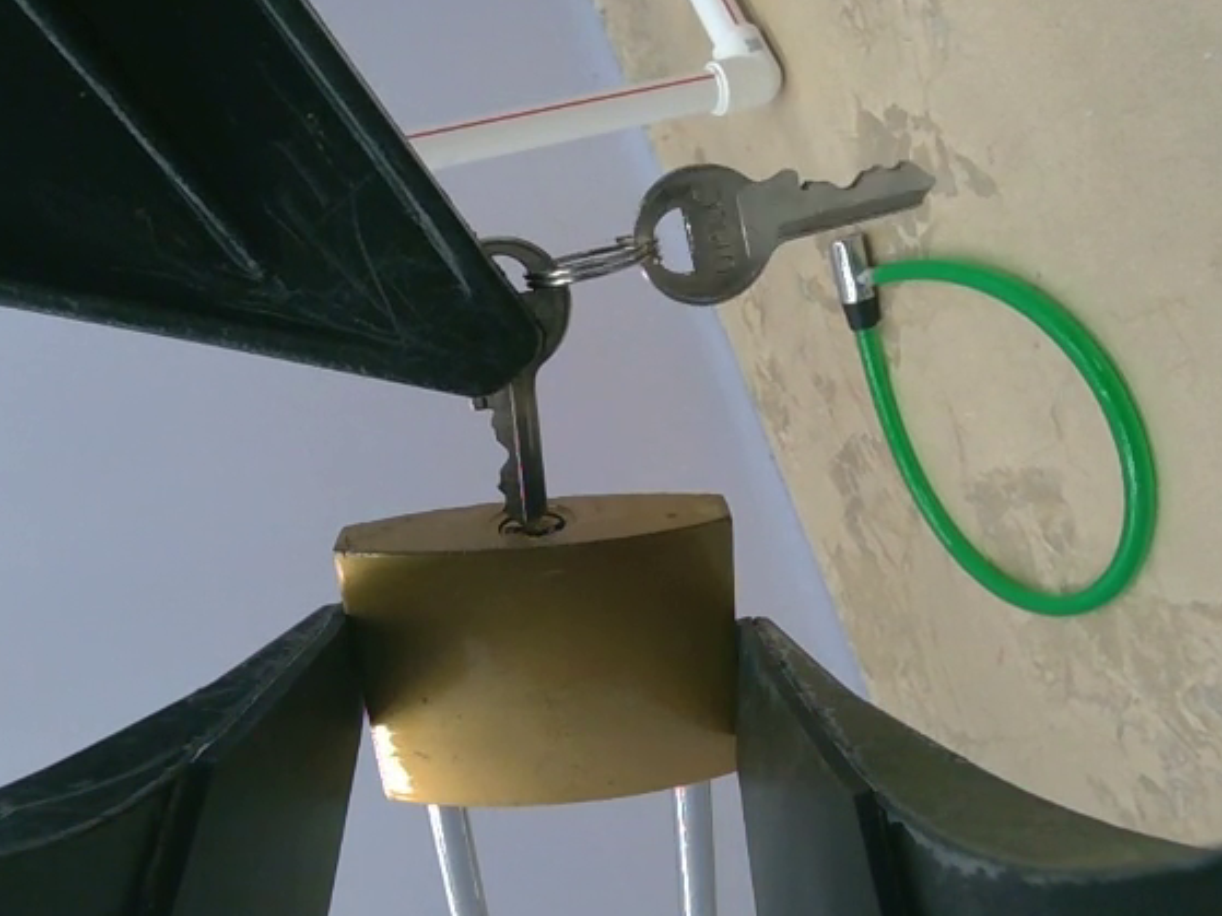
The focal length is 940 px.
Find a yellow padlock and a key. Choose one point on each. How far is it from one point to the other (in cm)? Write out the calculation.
Yellow padlock: at (543, 643), depth ≈ 12.7 cm
Key: at (744, 217), depth ≈ 13.2 cm
Offset in the image plane ≈ 6.5 cm
Depth offset = 13.2 − 12.7 = 0.5 cm
Straight-line distance = √(offset in the image plane² + depth offset²) = √(6.5² + 0.5²) = 6.5 cm
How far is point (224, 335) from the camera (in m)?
0.118
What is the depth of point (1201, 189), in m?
0.376
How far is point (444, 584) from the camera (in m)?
0.126
